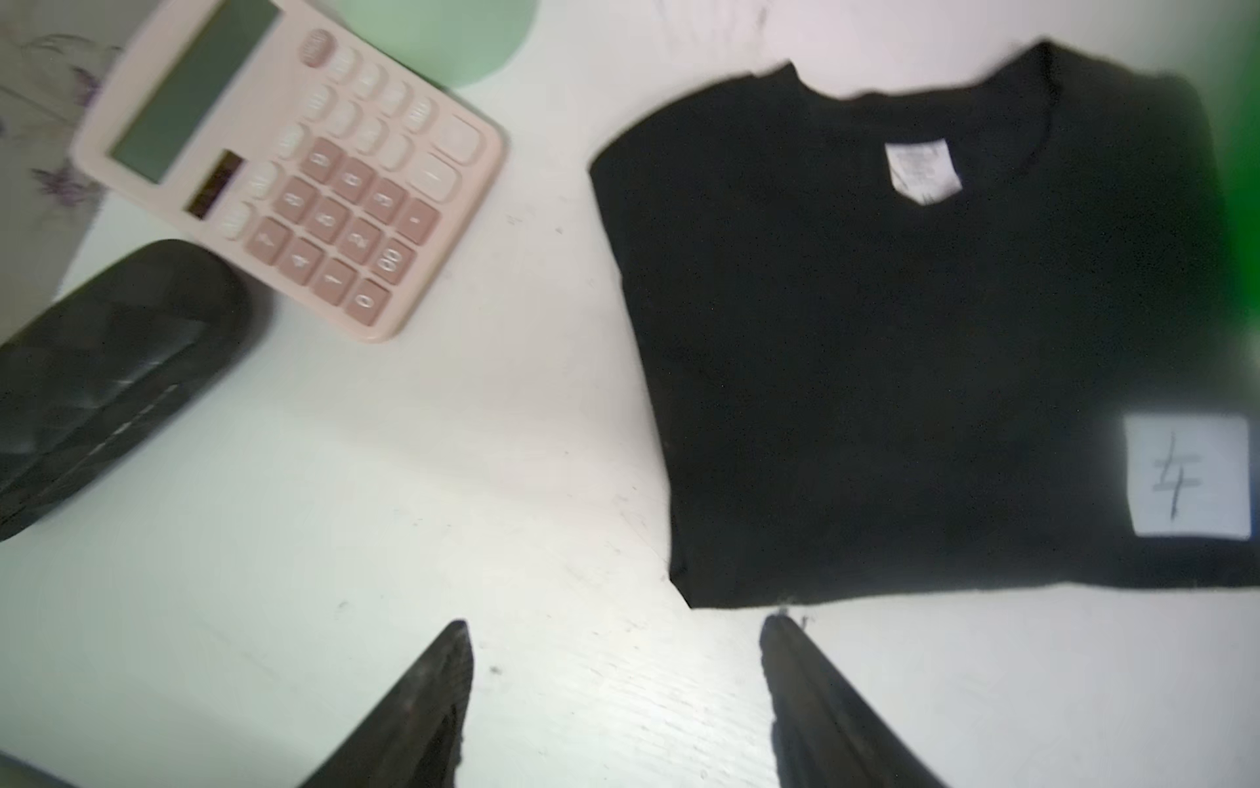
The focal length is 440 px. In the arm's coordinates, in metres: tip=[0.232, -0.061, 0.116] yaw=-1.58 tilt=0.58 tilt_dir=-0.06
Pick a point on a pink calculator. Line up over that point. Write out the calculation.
Pink calculator: at (321, 168)
Going straight down, the gripper lands at: (615, 531)
Error right in the image ≈ -0.137 m
Error up in the image ≈ 0.159 m
Image right, in the arm's axes = (cos(yaw), sin(yaw)) = (cos(-1.58), sin(-1.58)) = (-0.009, -1.000)
Image up, in the arm's axes = (-sin(yaw), cos(yaw)) = (1.000, -0.009)
Move = error right * image right + error up * image up = -0.137 * (-0.009, -1.000) + 0.159 * (1.000, -0.009) = (0.160, 0.136) m
Target = tip + move = (0.232, -0.061) + (0.160, 0.136) = (0.392, 0.075) m
Length of the move = sqrt(0.160^2 + 0.136^2) = 0.210 m
Lined up before the move (within 0.02 m)? 0.210 >= 0.02, so no
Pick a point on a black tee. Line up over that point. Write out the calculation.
Black tee: at (899, 359)
Going straight down, the gripper lands at: (615, 531)
Error right in the image ≈ 0.138 m
Error up in the image ≈ 0.075 m
Image right, in the arm's axes = (cos(yaw), sin(yaw)) = (cos(-1.58), sin(-1.58)) = (-0.009, -1.000)
Image up, in the arm's axes = (-sin(yaw), cos(yaw)) = (1.000, -0.009)
Move = error right * image right + error up * image up = 0.138 * (-0.009, -1.000) + 0.075 * (1.000, -0.009) = (0.074, -0.139) m
Target = tip + move = (0.232, -0.061) + (0.074, -0.139) = (0.306, -0.200) m
Length of the move = sqrt(0.074^2 + (-0.139)^2) = 0.157 m
Lined up before the move (within 0.02 m)? 0.157 >= 0.02, so no
